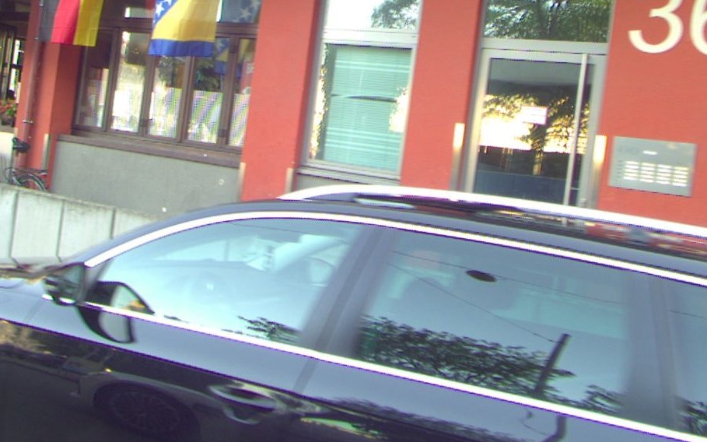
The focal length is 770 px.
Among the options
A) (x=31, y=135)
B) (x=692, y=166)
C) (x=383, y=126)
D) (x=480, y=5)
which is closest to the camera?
(x=692, y=166)

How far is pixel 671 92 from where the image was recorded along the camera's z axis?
617 centimetres

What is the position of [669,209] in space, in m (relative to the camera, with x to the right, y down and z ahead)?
(2.42, -0.10, 6.21)

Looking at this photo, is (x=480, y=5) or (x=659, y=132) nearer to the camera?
(x=659, y=132)

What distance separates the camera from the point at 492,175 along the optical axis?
8535 millimetres

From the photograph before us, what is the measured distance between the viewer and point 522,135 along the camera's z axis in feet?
31.2

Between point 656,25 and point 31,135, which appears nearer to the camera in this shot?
point 656,25

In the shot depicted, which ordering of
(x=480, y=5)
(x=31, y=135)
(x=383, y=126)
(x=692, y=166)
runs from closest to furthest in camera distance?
(x=692, y=166), (x=480, y=5), (x=383, y=126), (x=31, y=135)

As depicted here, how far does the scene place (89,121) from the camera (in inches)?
365

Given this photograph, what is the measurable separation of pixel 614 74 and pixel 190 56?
163 inches

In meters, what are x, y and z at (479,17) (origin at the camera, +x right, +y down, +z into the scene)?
(1.11, -1.73, 6.80)

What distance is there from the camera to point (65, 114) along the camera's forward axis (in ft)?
29.4

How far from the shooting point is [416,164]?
22.9ft

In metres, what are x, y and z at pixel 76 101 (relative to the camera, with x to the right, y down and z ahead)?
(-3.39, -1.40, 9.06)

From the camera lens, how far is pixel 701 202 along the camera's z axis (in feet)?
20.0

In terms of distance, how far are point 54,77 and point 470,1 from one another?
5.01 m

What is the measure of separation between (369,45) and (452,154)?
1325mm

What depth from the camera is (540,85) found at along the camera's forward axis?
33.4 feet

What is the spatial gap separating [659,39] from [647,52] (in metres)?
0.13

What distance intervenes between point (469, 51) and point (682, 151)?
186 centimetres

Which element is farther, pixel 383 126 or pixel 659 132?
pixel 383 126

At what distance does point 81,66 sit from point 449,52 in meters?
4.71

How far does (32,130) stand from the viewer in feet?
28.9
